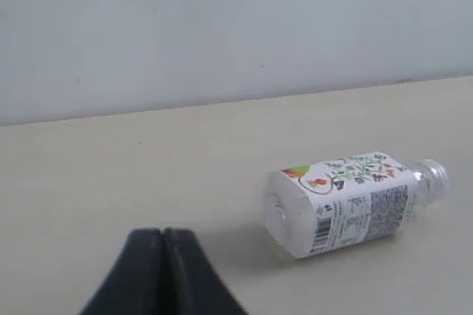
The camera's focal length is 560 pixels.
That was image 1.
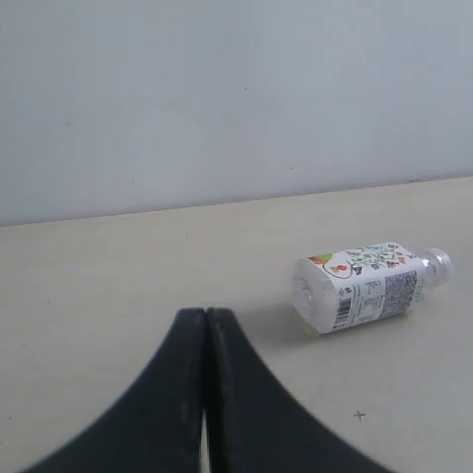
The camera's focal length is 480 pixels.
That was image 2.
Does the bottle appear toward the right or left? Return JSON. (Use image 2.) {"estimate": "right"}
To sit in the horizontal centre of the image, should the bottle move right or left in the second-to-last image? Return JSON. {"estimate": "left"}
